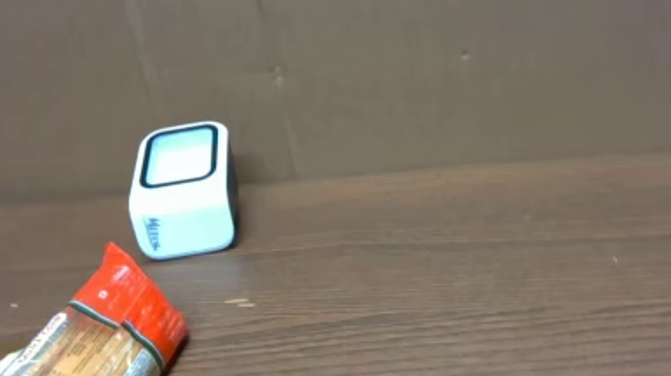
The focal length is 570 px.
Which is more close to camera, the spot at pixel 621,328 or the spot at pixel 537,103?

That would be the spot at pixel 621,328.

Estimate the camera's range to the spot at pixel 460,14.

Around 557 millimetres.

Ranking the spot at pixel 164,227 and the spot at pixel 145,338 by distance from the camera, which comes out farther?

My answer is the spot at pixel 164,227.

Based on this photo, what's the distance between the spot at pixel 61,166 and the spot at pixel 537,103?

Approximately 555 millimetres.

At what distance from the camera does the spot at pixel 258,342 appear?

Roughly 391 millimetres.

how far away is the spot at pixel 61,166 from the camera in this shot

About 697 millimetres.

